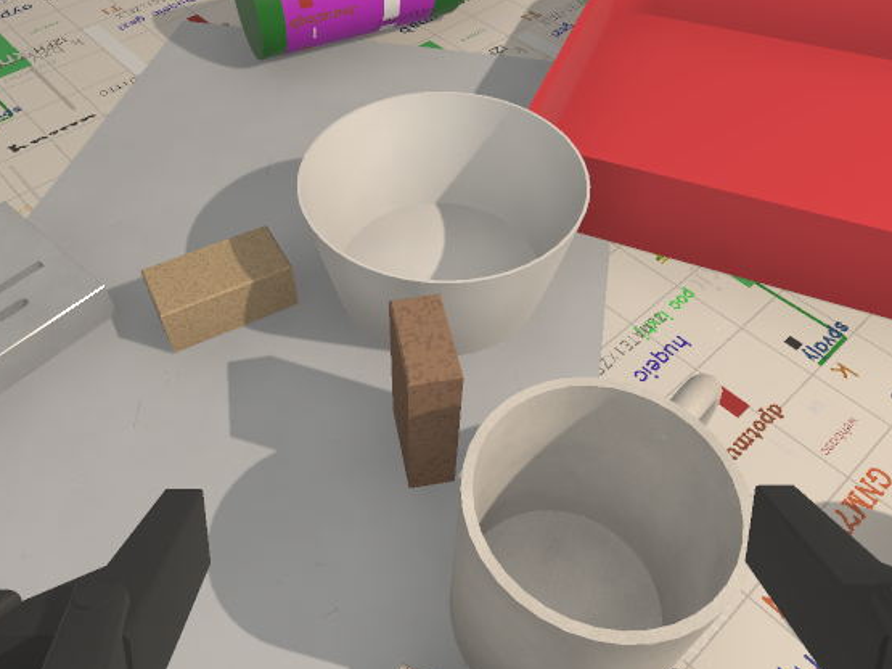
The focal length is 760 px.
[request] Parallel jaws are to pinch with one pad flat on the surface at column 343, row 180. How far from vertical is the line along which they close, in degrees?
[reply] 79
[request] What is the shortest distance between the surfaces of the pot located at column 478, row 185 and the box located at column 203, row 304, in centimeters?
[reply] 1.3
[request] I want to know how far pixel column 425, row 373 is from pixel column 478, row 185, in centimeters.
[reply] 16.1
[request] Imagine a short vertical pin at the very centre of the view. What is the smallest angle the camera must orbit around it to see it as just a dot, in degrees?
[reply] 38
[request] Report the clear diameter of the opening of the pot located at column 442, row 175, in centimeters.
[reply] 11.5
